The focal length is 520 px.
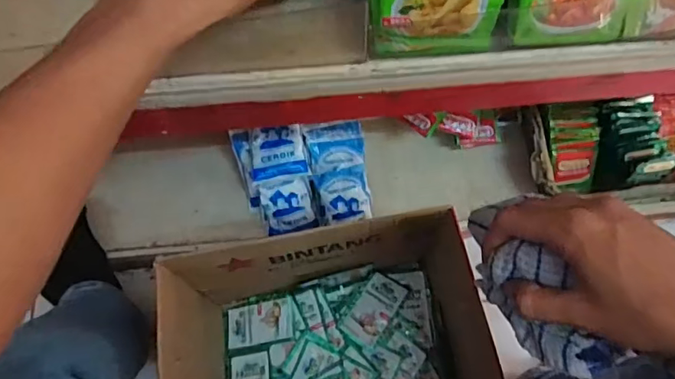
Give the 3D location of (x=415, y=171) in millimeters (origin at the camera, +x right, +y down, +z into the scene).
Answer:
(126, -30, 821)

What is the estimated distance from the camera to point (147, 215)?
0.80 m

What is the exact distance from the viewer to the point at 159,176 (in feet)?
2.70

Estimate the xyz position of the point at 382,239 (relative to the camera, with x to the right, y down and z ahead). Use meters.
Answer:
(0.054, 0.058, 0.612)

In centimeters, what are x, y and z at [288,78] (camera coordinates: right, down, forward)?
(-3.6, -8.3, 38.1)

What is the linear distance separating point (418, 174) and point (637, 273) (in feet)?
1.83

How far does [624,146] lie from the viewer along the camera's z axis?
0.71 m

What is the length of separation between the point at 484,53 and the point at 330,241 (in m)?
0.29

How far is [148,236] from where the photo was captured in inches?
31.31

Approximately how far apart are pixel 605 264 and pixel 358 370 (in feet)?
1.67

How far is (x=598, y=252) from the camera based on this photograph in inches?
10.87

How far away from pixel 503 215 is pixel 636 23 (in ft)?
0.64

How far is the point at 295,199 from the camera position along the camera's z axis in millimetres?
736

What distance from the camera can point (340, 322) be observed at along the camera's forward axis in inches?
29.88

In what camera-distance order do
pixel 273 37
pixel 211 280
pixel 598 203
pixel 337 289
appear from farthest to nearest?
pixel 337 289
pixel 211 280
pixel 273 37
pixel 598 203

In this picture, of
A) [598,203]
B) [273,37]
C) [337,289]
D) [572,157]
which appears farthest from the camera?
[337,289]

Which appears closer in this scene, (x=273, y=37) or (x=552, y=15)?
(x=552, y=15)

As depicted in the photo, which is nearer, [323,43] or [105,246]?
[323,43]

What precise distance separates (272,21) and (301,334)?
1.621ft

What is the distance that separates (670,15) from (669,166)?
1.244ft

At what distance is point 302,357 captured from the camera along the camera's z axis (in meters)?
0.75

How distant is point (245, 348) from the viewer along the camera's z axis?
2.532 feet

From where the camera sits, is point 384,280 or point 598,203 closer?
point 598,203
